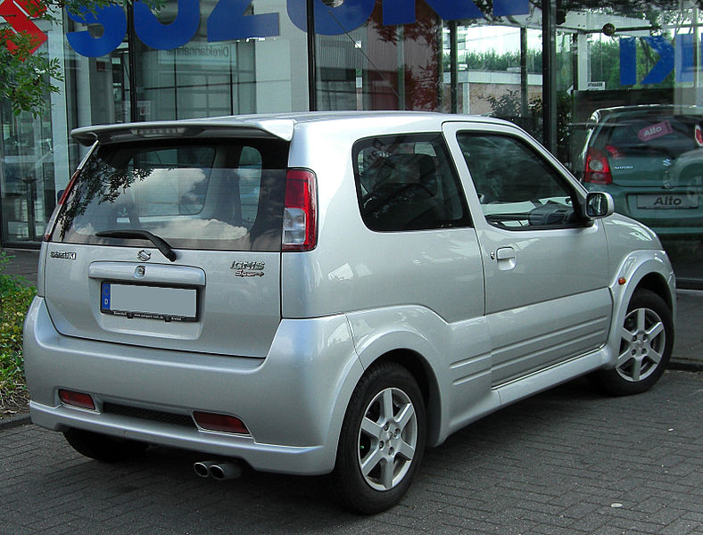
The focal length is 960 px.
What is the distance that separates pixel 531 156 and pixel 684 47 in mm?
5187

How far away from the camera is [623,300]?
5.83m

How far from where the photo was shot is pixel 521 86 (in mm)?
10750

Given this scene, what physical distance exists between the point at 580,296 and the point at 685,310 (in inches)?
154

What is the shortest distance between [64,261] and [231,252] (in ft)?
3.10

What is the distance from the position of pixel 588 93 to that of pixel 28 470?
24.3 feet

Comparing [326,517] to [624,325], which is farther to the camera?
[624,325]

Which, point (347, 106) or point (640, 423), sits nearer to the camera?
point (640, 423)

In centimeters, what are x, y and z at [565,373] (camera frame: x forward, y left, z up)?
(539, -120, -59)

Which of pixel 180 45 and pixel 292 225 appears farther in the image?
pixel 180 45

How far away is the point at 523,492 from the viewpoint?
4.43 meters

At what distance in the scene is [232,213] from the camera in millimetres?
4023

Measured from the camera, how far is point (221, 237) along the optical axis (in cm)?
400

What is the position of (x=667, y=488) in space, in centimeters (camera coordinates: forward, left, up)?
(445, -146, -102)

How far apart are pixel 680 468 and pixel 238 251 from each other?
246 centimetres

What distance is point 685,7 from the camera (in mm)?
9844

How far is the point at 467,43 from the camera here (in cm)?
1109

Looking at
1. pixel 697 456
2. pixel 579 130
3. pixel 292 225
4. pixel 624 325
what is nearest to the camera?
pixel 292 225

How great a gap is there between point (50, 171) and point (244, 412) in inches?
478

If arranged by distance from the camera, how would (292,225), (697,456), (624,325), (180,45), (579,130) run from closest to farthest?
(292,225) < (697,456) < (624,325) < (579,130) < (180,45)

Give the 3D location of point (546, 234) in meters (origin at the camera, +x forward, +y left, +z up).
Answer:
(5.26, -1.06, 0.18)

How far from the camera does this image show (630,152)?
399 inches

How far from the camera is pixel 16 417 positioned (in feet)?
19.2
